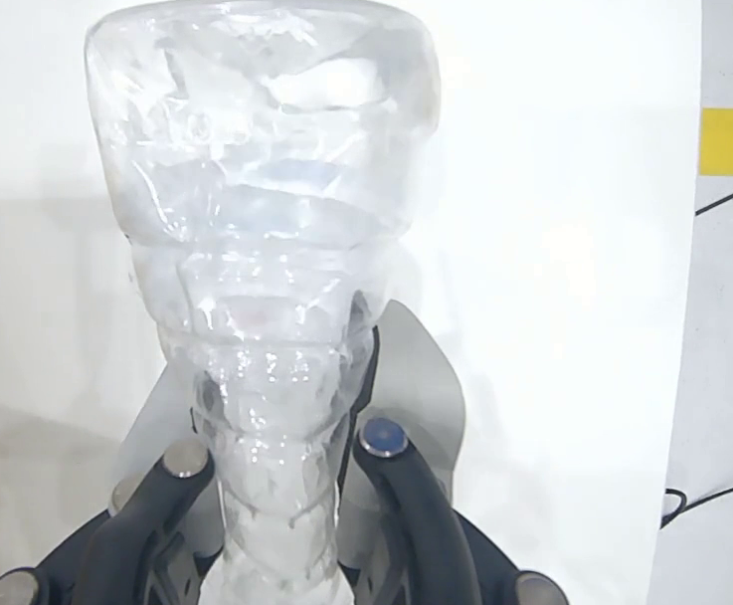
distance camera the surface at [437, 297]
Answer in a sentence. Answer: That's 8.2 in.
What's the depth of the surface at [85, 291] in this frame? Tell me briefly. Answer: Somewhere near 8.6 in.
Work out which of the surface at [37, 550] and the surface at [193, 299] is closer to the camera. Tell me briefly. Answer: The surface at [193, 299], by the look of it.
